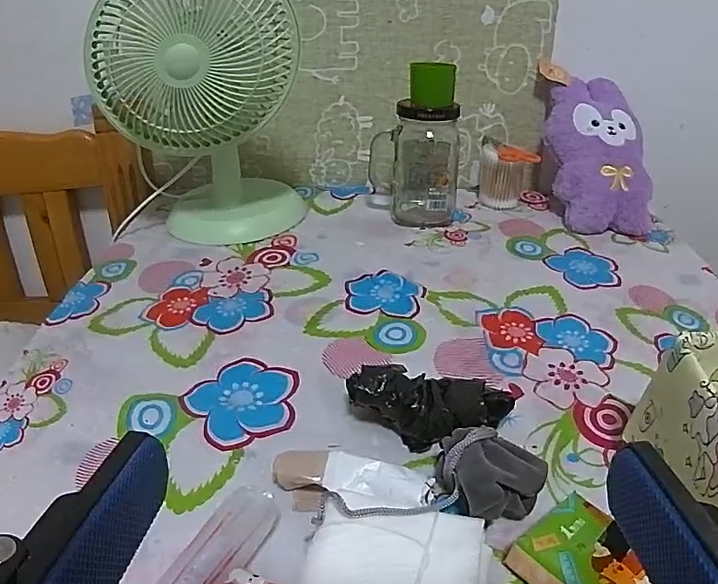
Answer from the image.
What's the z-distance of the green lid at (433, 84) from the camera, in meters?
0.548 m
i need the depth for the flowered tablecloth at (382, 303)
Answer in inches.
18.8 in
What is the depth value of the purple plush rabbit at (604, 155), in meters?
0.589 m
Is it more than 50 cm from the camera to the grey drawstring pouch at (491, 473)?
nope
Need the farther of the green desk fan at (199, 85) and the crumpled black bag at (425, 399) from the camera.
the green desk fan
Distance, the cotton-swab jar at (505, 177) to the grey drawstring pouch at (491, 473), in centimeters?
47.2 cm
